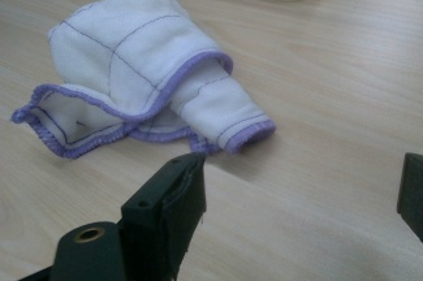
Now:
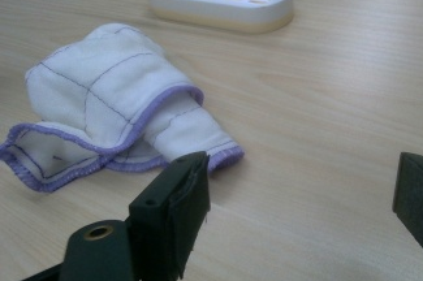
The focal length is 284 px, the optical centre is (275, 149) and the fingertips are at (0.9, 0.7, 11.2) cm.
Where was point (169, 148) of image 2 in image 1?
[197, 119]
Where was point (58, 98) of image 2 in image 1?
[82, 60]
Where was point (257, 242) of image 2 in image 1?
[288, 223]
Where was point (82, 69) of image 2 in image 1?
[107, 29]
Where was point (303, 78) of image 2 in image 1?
[339, 51]
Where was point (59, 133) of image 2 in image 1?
[83, 96]
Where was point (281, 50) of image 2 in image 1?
[316, 20]
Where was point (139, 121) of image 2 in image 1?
[167, 88]
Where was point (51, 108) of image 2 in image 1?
[74, 70]
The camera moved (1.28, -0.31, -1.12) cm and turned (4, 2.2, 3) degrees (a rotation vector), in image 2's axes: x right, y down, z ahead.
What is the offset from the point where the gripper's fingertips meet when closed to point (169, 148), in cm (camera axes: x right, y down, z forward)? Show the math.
Match in image 1: (197, 119)
Lens distortion: small
Corrected for the turn = (197, 119) rotated by (-4, -2.2, -3) degrees = (185, 143)
Parallax in x = 185 − 169 = 16 px
Pixels from centre = 185 − 275 = -90 px
Depth = (focal length × move right − pixels from centre × move ahead) / parallax = (284 × 1.28 − (-90) × (-1.12)) / 16 = (363.52 − 100.8) / 16 = 262.72 / 16 = 16.4 cm
Right of the camera = (x − centre x) × depth / focal length = (169 − 275) × 16.4 / 284 = -6.1 cm
Down from the camera = (y − centre y) × depth / focal length = (148 − 149) × 16.4 / 284 = -0.1 cm
From the fingertips = (right, down, depth) − fingertips = (-6.1, -0.1, 16.4) − (0.9, 0.7, 11.2) = (-7.0, -0.8, 5.2) cm
Between the fingers? no
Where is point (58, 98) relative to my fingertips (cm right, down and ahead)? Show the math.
Match in image 1: (82, 60)
Lens distortion: small
Corrected for the turn = (82, 60) rotated by (-4, -2.2, -3) degrees = (65, 90)
Parallax in y = 90 − 98 = -8 px, too small to triangulate
Depth ≈ 17.7 cm
Right of the camera ≈ -13.7 cm
Down from the camera ≈ -3.2 cm
From the fingertips = (right, down, depth) − fingertips = (-13.7, -3.2, 17.7) − (0.9, 0.7, 11.2) = (-14.6, -3.9, 6.5) cm
Between the fingers? no
